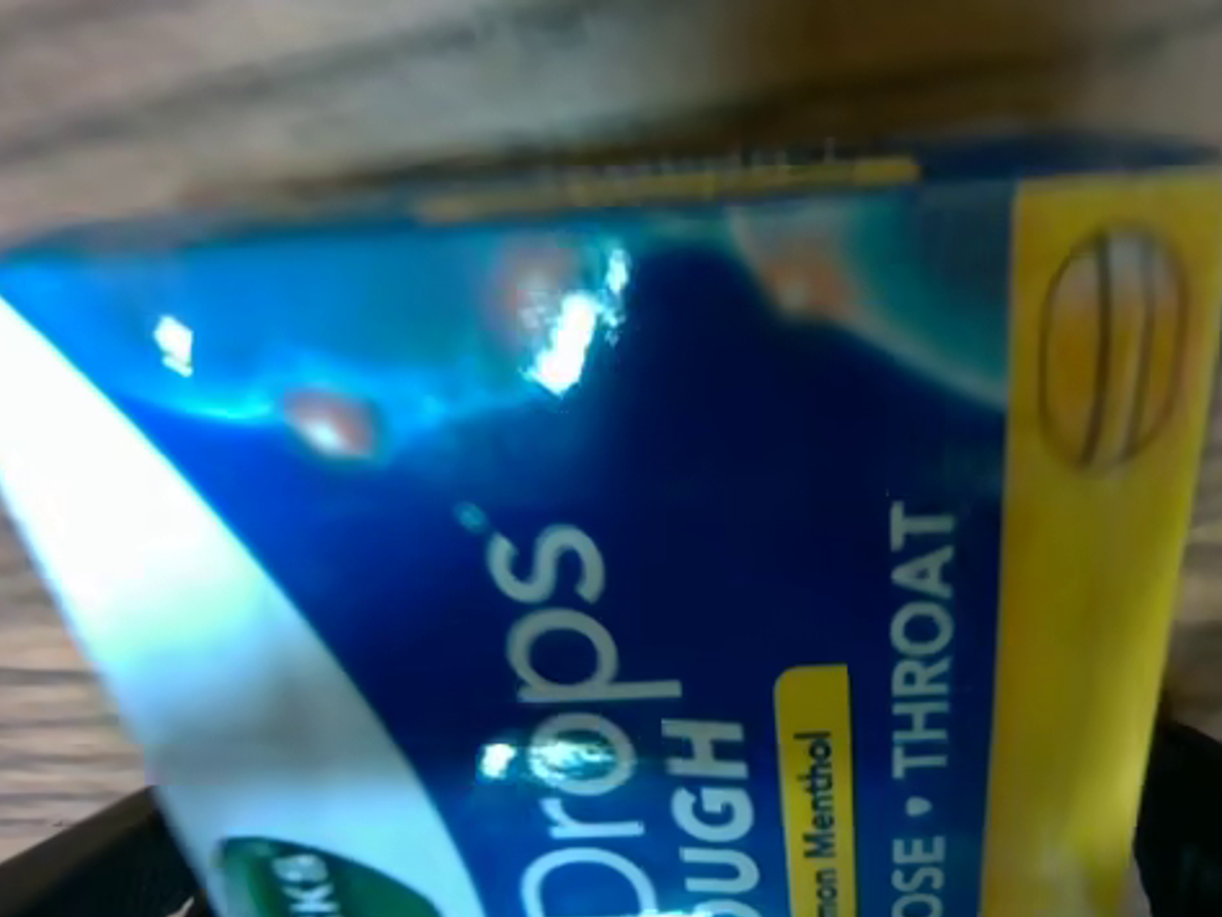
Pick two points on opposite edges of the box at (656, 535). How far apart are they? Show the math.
True size ~ 8.0 cm
Endpoints: (24, 535), (1184, 535)
Size in the image = 1184 - 24 = 1160 px
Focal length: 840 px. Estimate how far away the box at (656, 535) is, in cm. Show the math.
Distance = focal length * true size / size in the image = 840 * 8.0 / 1160 = 5.8 cm
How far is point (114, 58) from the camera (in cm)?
7.1
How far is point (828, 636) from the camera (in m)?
0.06
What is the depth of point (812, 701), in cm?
6.0
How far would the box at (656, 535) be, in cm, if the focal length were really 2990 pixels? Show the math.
Distance = focal length * true size / size in the image = 2990 * 8.0 / 1160 = 20.6 cm
